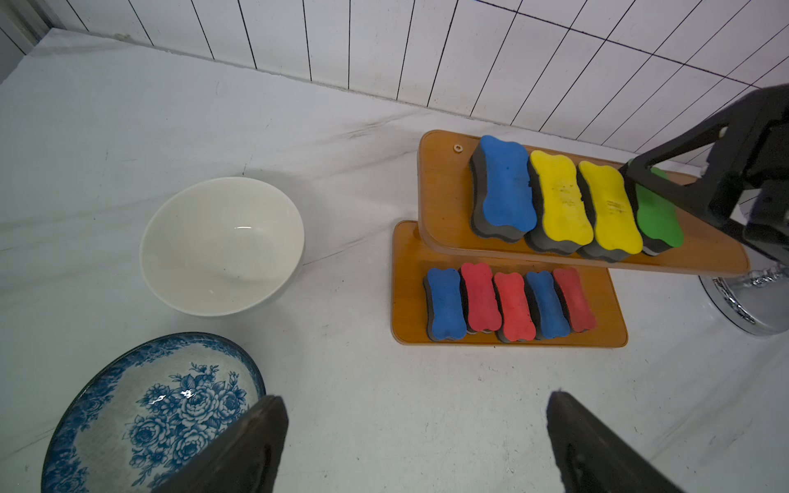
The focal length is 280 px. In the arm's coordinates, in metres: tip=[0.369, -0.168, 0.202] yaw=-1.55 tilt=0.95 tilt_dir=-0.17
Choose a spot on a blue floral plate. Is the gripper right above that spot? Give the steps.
Blue floral plate: pixel (165, 397)
Spot straight below the gripper: (358, 397)
Offset right in the image ~ -0.151 m
Offset up in the image ~ 0.001 m
Image right, in the arm's axes = (cos(yaw), sin(yaw)) = (cos(-1.55), sin(-1.55)) = (0.021, -1.000)
Image up, in the arm's axes = (-sin(yaw), cos(yaw)) = (1.000, 0.021)
Move = offset right * image right + offset up * image up = -0.151 * (0.021, -1.000) + 0.001 * (1.000, 0.021) = (-0.002, 0.151) m
New position = tip + move = (0.369, -0.168) + (-0.002, 0.151) = (0.367, -0.017) m
Length of the move = sqrt((-0.002)**2 + 0.151**2) = 0.151 m
Lined up (within 0.02 m)? 0.151 >= 0.02, so no
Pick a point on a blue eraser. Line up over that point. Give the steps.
Blue eraser: pixel (552, 325)
Spot straight below the gripper: (358, 397)
Offset right in the image ~ 0.195 m
Offset up in the image ~ 0.062 m
Image right, in the arm's axes = (cos(yaw), sin(yaw)) = (cos(-1.55), sin(-1.55)) = (0.021, -1.000)
Image up, in the arm's axes = (-sin(yaw), cos(yaw)) = (1.000, 0.021)
Move = offset right * image right + offset up * image up = 0.195 * (0.021, -1.000) + 0.062 * (1.000, 0.021) = (0.066, -0.194) m
New position = tip + move = (0.369, -0.168) + (0.066, -0.194) = (0.435, -0.362) m
Length of the move = sqrt(0.066**2 + (-0.194)**2) = 0.205 m
Lined up already (within 0.02 m)? 0.205 >= 0.02, so no
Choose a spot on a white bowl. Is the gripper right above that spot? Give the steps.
White bowl: pixel (223, 238)
Spot straight below the gripper: (358, 397)
Offset right in the image ~ -0.146 m
Offset up in the image ~ 0.136 m
Image right, in the arm's axes = (cos(yaw), sin(yaw)) = (cos(-1.55), sin(-1.55)) = (0.021, -1.000)
Image up, in the arm's axes = (-sin(yaw), cos(yaw)) = (1.000, 0.021)
Move = offset right * image right + offset up * image up = -0.146 * (0.021, -1.000) + 0.136 * (1.000, 0.021) = (0.133, 0.149) m
New position = tip + move = (0.369, -0.168) + (0.133, 0.149) = (0.502, -0.019) m
Length of the move = sqrt(0.133**2 + 0.149**2) = 0.200 m
Lined up (within 0.02 m)? 0.200 >= 0.02, so no
